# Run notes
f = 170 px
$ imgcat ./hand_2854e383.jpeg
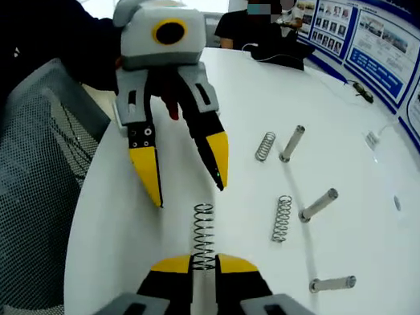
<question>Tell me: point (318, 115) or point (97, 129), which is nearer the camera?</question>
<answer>point (97, 129)</answer>
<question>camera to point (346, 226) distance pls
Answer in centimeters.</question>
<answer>16.0</answer>
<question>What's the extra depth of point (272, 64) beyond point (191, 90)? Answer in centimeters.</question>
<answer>37.2</answer>
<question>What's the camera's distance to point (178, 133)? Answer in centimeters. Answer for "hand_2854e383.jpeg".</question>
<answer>23.8</answer>
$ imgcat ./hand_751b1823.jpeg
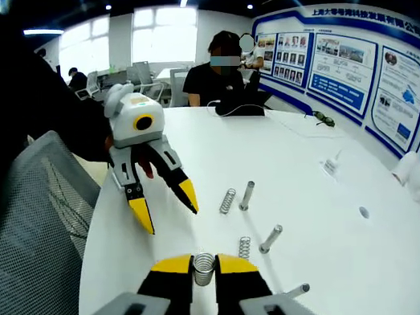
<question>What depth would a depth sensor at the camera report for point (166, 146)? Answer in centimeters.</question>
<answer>25.2</answer>
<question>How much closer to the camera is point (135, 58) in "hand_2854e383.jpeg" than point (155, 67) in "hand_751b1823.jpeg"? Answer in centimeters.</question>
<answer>385.0</answer>
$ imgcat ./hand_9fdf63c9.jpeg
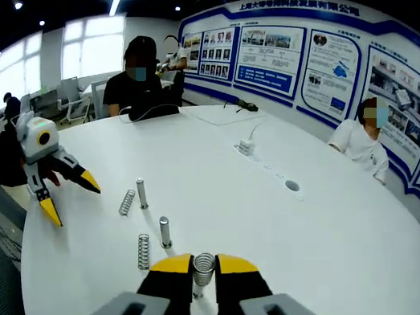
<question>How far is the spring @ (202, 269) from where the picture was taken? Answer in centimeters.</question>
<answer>10.1</answer>
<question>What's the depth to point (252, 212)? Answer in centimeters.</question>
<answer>28.9</answer>
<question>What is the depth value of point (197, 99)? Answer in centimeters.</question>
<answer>389.3</answer>
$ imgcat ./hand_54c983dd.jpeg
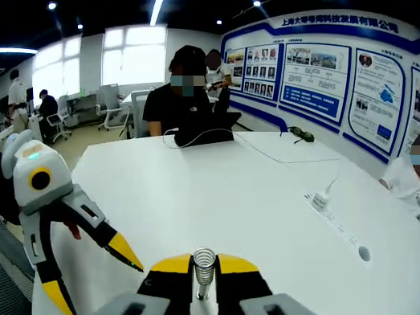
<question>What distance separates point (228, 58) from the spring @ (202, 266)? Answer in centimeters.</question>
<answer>466.1</answer>
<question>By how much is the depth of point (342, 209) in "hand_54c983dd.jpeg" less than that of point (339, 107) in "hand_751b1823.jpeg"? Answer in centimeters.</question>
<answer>147.9</answer>
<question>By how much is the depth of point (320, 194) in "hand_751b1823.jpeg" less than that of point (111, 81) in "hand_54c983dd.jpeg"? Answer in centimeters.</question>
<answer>324.3</answer>
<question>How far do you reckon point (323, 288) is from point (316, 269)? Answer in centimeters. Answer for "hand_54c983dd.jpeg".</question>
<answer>3.9</answer>
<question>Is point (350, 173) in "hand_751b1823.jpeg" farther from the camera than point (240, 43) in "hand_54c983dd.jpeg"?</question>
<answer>No</answer>
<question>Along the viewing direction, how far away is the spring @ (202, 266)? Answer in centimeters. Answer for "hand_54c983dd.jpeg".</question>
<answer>10.2</answer>
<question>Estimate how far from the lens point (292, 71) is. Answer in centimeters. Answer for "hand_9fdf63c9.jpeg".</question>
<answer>182.3</answer>
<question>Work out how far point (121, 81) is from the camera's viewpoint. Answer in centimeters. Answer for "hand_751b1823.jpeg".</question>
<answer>364.2</answer>
